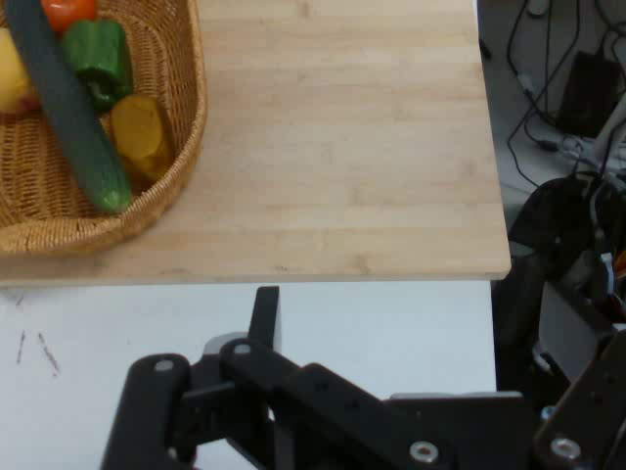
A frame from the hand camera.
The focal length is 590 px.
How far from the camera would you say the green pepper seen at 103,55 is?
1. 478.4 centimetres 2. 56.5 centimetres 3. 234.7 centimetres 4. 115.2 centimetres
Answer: 2
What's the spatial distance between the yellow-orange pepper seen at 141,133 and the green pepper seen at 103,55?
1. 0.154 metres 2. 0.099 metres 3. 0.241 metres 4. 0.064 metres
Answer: 2
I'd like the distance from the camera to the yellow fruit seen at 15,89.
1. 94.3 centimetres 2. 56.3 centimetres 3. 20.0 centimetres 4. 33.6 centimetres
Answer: 2
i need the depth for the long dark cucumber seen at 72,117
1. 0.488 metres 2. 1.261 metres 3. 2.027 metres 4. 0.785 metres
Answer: 1
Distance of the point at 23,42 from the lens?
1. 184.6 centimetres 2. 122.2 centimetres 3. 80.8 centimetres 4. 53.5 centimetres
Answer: 4
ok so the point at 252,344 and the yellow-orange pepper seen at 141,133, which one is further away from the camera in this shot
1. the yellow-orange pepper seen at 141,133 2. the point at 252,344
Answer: 1
